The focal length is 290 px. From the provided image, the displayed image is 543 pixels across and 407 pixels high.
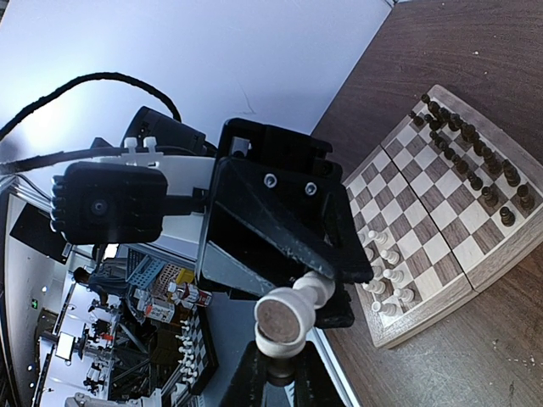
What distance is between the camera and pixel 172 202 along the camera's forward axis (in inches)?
5.86

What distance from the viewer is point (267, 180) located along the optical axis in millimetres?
135

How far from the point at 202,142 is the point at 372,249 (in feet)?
0.931

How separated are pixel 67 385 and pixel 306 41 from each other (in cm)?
420.0

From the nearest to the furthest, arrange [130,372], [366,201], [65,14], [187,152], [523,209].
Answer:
[187,152] < [523,209] < [366,201] < [65,14] < [130,372]

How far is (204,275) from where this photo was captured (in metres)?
0.140

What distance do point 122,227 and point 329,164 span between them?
11.1cm

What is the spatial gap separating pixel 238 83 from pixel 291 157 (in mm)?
600

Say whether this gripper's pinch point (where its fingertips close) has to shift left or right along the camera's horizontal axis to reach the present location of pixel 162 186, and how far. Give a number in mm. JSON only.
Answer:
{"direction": "left", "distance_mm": 54}

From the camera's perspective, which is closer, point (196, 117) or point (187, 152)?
point (187, 152)

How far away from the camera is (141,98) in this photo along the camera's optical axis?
634 mm

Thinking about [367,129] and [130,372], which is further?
[130,372]

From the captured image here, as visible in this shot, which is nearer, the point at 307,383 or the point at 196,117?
the point at 307,383

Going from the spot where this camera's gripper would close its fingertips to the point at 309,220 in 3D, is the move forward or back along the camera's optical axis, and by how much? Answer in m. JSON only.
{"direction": "forward", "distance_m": 0.054}

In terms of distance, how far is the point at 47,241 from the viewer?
72.2 centimetres

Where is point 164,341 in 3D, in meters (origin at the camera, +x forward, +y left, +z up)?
(2.566, 1.143, -1.436)

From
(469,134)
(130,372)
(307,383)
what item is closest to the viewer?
(307,383)

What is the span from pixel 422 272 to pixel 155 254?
2.531 feet

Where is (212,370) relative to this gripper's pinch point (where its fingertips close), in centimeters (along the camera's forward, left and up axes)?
(54.9, 16.4, -37.9)

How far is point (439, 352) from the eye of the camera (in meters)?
0.262

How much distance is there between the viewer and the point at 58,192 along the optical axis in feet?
0.319

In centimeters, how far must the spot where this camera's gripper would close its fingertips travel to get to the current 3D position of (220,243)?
6.2

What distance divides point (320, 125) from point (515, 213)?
0.545 m

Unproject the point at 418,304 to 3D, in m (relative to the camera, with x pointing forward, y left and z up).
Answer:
(0.291, -0.165, -0.120)

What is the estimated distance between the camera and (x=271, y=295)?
0.079 metres

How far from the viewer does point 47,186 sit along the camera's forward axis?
2.128ft

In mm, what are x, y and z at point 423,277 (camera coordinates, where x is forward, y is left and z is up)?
(300, -174, -90)
